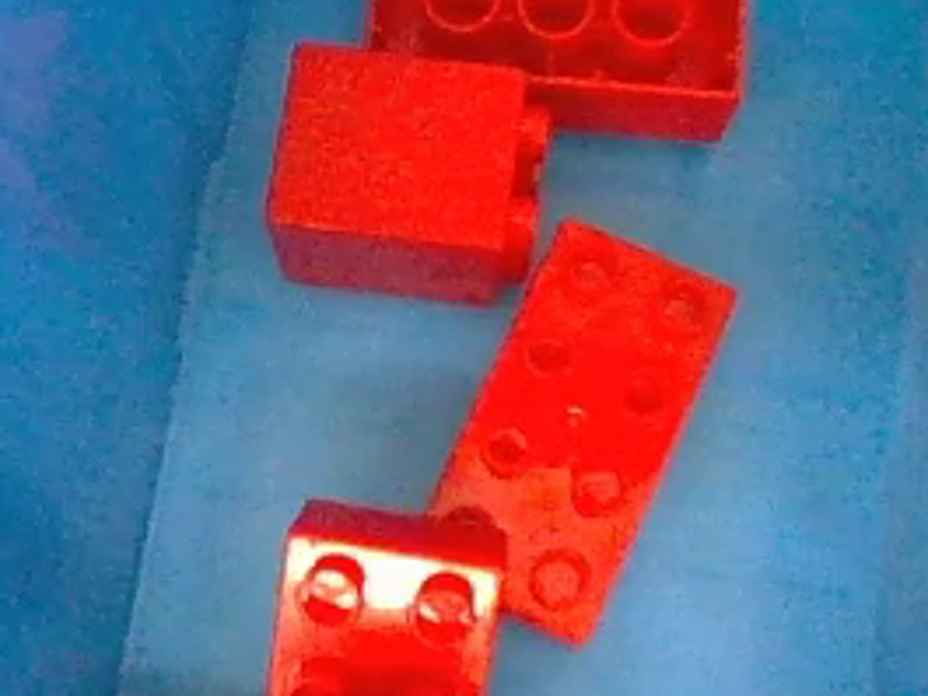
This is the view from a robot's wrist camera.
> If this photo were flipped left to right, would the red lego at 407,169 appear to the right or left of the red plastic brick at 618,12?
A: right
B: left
A
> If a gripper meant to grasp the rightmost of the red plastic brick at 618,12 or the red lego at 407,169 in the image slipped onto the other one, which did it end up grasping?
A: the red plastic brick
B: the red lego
B
